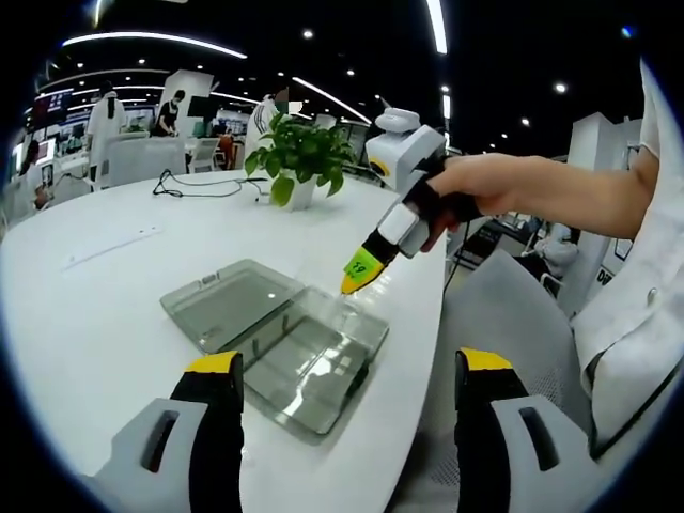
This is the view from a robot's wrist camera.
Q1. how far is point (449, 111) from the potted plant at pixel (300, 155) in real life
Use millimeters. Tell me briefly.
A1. About 4833 millimetres apart.

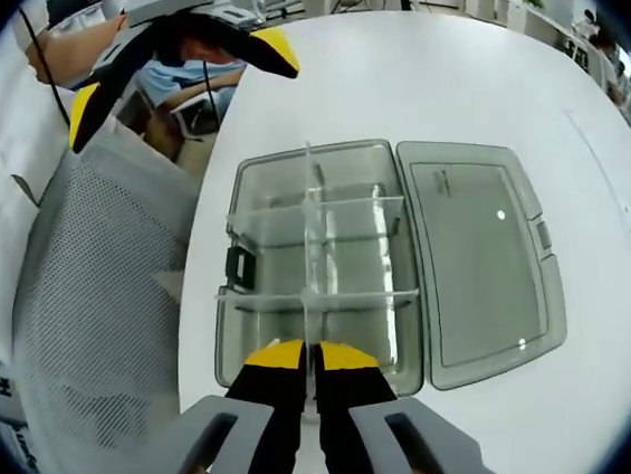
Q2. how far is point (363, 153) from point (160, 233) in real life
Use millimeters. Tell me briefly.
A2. About 212 millimetres apart.

